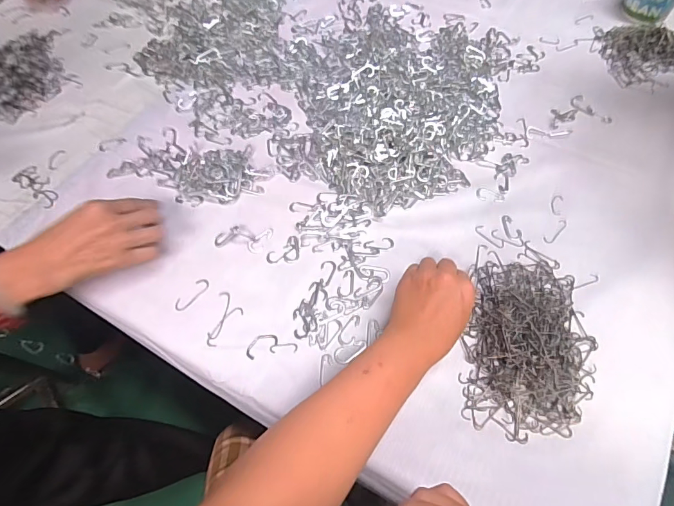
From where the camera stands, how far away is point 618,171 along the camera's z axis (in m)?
0.54

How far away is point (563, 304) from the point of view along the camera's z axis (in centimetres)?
45.1

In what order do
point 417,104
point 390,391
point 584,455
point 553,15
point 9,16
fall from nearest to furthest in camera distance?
1. point 390,391
2. point 584,455
3. point 417,104
4. point 553,15
5. point 9,16

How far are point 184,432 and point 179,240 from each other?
0.60 m

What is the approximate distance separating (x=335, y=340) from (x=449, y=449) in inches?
6.14

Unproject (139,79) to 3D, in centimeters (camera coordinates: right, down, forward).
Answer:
(-30.9, -27.4, 69.8)

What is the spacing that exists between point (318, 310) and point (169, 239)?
0.21m

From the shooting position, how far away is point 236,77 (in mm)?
684

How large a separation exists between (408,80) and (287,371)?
1.519ft

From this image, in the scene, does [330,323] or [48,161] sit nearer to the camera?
[330,323]

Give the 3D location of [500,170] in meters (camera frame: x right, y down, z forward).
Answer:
(0.225, -0.112, 0.557)

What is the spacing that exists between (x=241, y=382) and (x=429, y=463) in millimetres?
202

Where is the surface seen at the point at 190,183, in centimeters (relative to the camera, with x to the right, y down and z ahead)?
(-19.1, -9.1, 57.4)

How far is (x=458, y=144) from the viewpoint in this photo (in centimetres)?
57.7

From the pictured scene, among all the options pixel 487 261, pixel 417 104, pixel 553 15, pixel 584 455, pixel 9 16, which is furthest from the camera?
pixel 9 16

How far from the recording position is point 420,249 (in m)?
0.50

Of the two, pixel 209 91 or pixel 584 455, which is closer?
pixel 584 455

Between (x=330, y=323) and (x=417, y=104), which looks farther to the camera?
(x=417, y=104)

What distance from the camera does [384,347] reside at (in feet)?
1.20

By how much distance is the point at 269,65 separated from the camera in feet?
2.27

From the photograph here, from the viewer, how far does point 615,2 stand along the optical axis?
0.74 m

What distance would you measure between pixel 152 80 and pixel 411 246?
19.69 inches

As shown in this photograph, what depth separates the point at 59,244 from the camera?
17.46 inches
